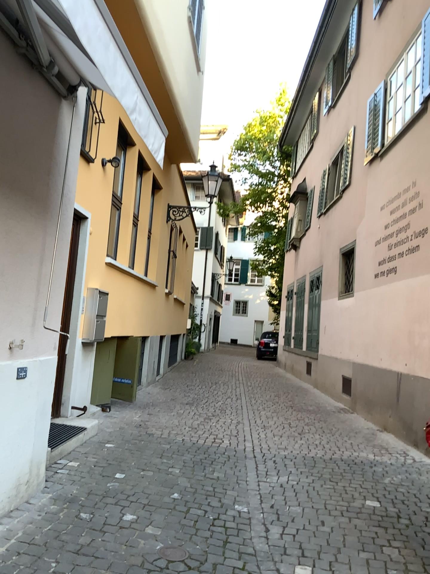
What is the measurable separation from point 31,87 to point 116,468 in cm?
306

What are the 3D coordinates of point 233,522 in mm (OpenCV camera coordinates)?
(135, 1731, 3414)

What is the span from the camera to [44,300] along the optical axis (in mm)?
3381

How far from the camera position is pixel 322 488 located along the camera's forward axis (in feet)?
13.8

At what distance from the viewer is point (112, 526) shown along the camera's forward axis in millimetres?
3072

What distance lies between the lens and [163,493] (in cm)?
375

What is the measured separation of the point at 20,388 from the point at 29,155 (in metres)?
1.51

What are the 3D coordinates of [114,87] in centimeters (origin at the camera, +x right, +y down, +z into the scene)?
(-48, -93, 230)

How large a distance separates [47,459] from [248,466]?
6.13 feet

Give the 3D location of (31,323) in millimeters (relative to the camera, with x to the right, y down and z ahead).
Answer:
(-1238, 285, 3223)

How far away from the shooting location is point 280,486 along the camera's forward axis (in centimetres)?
420

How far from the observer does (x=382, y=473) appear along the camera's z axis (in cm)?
465

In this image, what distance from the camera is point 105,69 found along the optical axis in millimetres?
2141

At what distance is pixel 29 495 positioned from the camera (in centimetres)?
329

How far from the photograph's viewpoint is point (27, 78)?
2.93 metres

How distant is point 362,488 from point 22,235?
3549 mm
